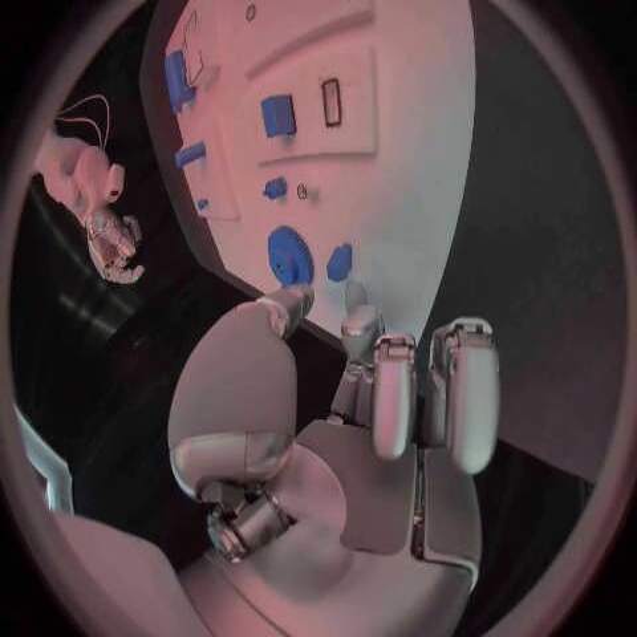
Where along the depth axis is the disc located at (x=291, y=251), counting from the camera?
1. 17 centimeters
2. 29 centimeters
1
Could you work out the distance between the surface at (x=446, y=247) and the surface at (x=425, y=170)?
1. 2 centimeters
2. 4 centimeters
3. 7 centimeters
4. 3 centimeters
2
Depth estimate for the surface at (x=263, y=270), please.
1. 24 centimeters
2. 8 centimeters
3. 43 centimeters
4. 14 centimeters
1
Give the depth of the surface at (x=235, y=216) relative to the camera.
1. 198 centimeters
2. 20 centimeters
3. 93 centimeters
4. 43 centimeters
2
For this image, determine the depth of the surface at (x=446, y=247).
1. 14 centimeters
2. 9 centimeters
2
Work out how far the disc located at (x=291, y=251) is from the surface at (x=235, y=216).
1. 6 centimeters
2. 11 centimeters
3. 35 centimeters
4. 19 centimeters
2
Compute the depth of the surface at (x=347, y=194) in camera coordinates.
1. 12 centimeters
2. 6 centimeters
1
